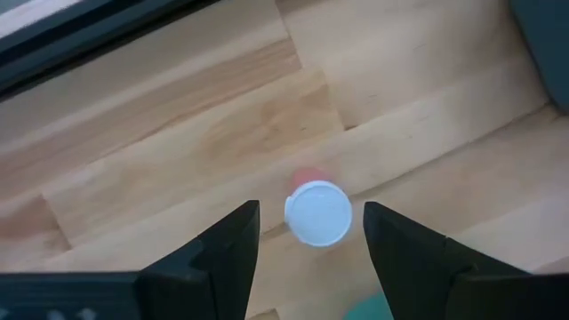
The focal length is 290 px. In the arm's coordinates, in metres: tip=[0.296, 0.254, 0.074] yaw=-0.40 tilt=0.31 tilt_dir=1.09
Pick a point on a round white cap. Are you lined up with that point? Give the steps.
Round white cap: pixel (316, 205)
Where the gripper would land: (312, 211)
Offset right in the image ≈ 0.001 m
Offset up in the image ≈ 0.002 m
Image right, in the arm's axes = (cos(yaw), sin(yaw)) = (cos(-0.40), sin(-0.40)) = (0.921, -0.389)
Image up, in the arm's axes = (-sin(yaw), cos(yaw)) = (0.389, 0.921)
Move = offset right × image right + offset up × image up = 0.001 × (0.921, -0.389) + 0.002 × (0.389, 0.921) = (0.002, 0.001) m
New position = tip + move = (0.296, 0.254) + (0.002, 0.001) = (0.298, 0.255) m
Distance to move = √(0.002² + 0.001²) = 0.002 m
Lined up (within 0.02 m)? 0.002 < 0.02, so yes
